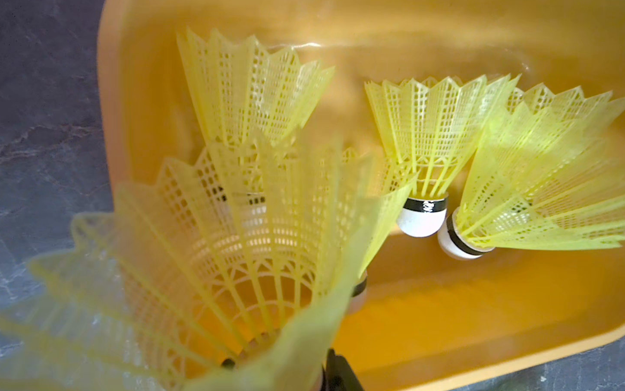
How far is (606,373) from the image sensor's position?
0.25 meters

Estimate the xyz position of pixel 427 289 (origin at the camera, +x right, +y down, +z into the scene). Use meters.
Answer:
(0.068, 0.054, 0.183)

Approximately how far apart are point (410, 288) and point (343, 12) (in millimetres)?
147

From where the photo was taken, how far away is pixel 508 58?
19.6 cm

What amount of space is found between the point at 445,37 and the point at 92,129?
7.68 inches

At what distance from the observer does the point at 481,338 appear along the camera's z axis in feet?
0.47

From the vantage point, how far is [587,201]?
15.1 cm

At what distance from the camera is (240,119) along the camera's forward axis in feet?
0.35

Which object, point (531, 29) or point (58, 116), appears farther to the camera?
point (531, 29)

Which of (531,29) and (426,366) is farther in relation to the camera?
(531,29)

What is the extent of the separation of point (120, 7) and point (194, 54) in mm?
26

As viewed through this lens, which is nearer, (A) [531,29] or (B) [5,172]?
(B) [5,172]

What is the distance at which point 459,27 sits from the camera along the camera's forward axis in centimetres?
17.3

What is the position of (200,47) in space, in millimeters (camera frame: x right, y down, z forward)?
(-39, -48, 99)

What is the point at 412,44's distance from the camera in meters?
0.17

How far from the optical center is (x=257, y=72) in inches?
3.92

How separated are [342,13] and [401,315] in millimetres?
146

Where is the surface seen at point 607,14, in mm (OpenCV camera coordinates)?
(142, -82, 160)

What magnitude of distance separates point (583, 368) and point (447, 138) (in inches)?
9.51

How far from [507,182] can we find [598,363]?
203mm

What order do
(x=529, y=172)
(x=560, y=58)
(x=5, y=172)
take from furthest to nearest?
(x=560, y=58) > (x=529, y=172) > (x=5, y=172)

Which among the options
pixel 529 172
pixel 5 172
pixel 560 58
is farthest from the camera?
pixel 560 58

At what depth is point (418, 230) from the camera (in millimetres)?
164
